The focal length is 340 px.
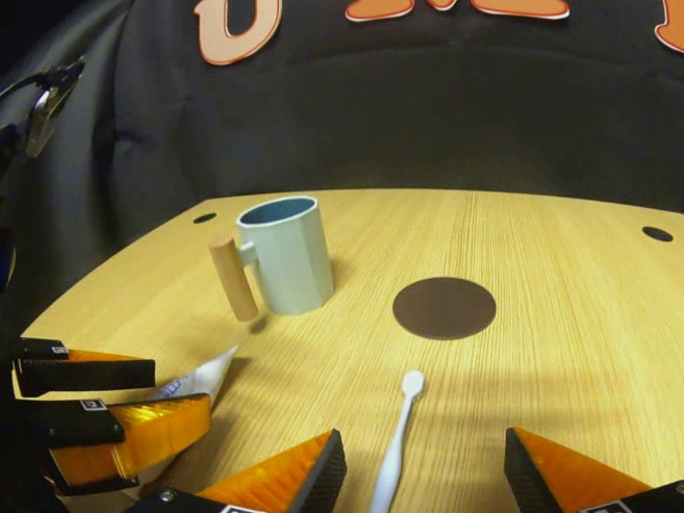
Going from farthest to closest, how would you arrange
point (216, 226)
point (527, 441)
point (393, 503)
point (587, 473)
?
1. point (216, 226)
2. point (393, 503)
3. point (527, 441)
4. point (587, 473)

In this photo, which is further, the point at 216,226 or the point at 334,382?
the point at 216,226

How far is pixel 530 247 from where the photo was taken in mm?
342

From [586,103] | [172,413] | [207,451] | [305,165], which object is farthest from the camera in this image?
[305,165]

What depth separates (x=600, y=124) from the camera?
36.9 cm

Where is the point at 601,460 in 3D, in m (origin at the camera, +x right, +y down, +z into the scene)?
(0.137, 0.127, 0.108)

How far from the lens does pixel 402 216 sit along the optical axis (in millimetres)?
483

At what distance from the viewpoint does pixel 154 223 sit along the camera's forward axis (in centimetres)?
72.4

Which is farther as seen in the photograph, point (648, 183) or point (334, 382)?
point (648, 183)

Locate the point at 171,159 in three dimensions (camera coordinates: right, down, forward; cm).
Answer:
(-49.2, -31.3, 81.2)

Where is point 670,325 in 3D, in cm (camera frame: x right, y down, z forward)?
(27.9, 5.9, 17.6)

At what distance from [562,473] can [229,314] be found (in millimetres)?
320

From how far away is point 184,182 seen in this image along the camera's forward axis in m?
0.84

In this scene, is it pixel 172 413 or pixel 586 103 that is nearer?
pixel 172 413

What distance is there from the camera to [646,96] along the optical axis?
29.1 cm

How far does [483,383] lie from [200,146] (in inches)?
34.36

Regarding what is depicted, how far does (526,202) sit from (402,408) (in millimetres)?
443

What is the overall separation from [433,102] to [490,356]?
0.48m

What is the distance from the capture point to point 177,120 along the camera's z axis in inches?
30.32

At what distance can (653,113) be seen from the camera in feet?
0.98

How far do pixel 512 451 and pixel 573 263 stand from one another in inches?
10.69

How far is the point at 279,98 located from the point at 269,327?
21.93 inches

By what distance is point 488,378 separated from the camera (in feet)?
0.63
